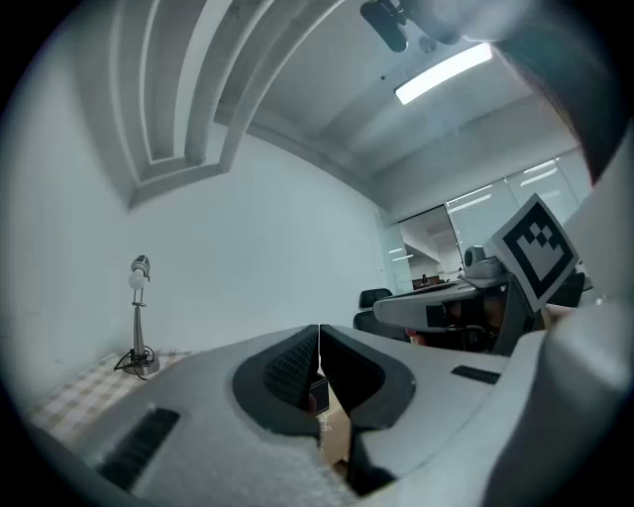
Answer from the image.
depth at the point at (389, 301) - 0.137 m
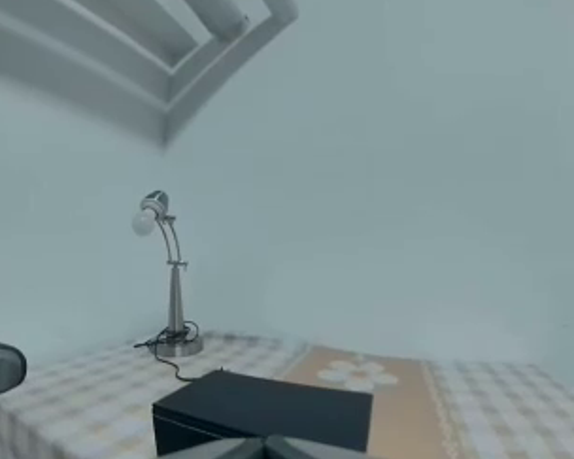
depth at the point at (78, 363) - 0.524 m
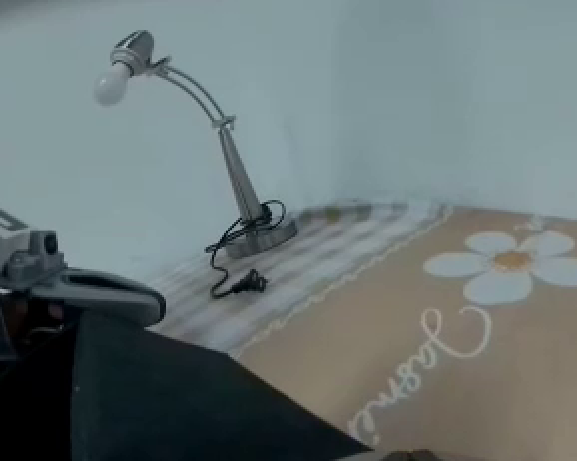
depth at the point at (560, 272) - 0.190 m
